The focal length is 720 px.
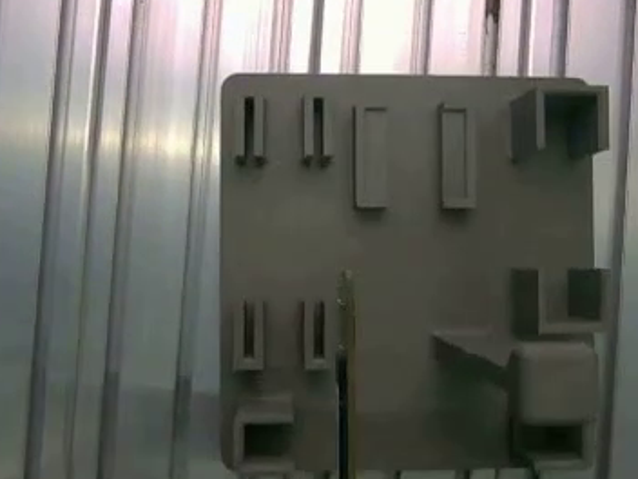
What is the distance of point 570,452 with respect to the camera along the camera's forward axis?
0.368 m

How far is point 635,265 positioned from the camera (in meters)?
0.413

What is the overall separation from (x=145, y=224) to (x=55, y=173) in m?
0.058

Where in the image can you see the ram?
(343, 367)

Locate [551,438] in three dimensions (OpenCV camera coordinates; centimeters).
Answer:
(12.2, 10.4, 37.7)

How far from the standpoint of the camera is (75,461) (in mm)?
388

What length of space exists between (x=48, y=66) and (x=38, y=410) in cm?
19.0

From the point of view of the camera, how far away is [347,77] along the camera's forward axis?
0.398m

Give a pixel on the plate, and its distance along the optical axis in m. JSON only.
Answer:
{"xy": [406, 240], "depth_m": 0.395}

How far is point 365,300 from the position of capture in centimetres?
39.2

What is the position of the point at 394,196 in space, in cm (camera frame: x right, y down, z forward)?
(4.1, -2.3, 39.5)

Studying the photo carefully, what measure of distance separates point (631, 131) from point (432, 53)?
0.405 feet

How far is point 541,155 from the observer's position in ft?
1.324

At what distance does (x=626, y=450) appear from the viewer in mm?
407

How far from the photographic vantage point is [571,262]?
0.401 meters

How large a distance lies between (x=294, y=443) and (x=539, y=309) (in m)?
0.141

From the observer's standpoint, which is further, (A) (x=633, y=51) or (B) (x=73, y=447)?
(A) (x=633, y=51)
